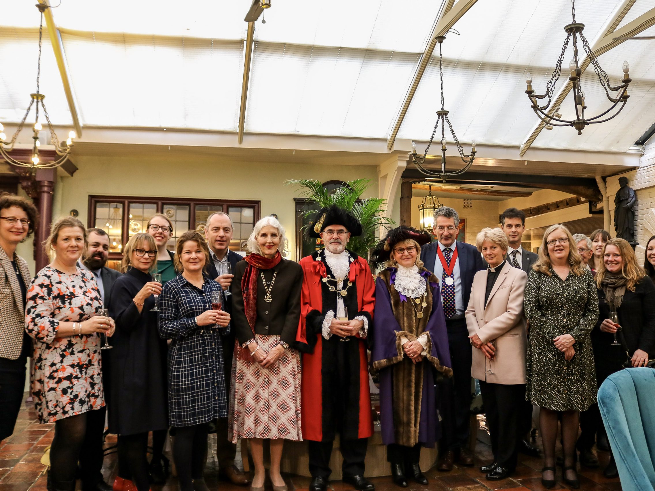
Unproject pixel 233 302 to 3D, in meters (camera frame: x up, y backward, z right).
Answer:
(-0.35, -3.07, -0.58)

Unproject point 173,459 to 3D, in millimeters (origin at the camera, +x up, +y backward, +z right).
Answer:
(-1286, -3027, -928)

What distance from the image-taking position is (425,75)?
6.75m

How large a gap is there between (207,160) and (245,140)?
0.97 metres

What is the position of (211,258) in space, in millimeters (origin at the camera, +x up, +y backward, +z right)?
(-91, -3402, -787)

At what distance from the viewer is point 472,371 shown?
350cm

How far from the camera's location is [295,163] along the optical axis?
8.07 metres

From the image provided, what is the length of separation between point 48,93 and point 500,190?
30.8ft

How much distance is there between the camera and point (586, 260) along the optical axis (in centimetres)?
421

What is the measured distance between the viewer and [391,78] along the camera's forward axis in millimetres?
6739

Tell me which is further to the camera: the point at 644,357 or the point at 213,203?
the point at 213,203

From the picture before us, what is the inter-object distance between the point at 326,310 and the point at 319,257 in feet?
1.18

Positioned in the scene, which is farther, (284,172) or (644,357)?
(284,172)

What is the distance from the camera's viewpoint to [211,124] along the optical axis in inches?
276

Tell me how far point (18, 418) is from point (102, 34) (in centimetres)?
438

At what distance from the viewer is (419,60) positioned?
6584 mm

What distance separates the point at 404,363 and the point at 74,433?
6.38 feet

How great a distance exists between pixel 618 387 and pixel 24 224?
3.11 metres

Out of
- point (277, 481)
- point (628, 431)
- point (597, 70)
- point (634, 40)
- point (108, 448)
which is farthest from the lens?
point (634, 40)

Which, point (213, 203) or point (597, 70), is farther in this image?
point (213, 203)

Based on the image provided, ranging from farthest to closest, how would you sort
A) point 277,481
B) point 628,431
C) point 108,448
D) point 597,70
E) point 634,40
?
point 634,40 → point 597,70 → point 108,448 → point 277,481 → point 628,431

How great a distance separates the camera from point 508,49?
6598mm

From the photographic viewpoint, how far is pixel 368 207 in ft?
18.3
